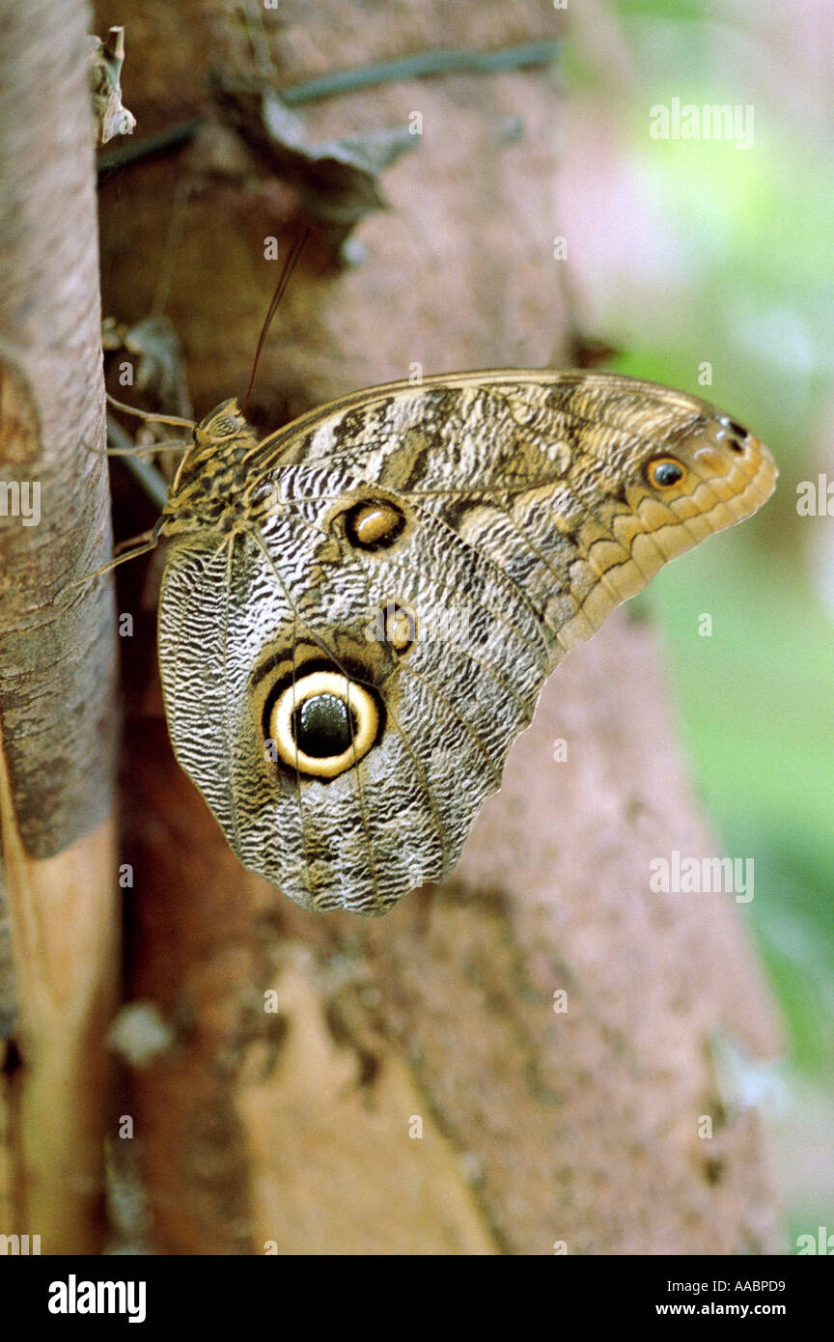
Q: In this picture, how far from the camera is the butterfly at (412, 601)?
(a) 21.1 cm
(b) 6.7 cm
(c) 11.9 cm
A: (a) 21.1 cm
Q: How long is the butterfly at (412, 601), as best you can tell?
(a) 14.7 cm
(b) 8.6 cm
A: (b) 8.6 cm
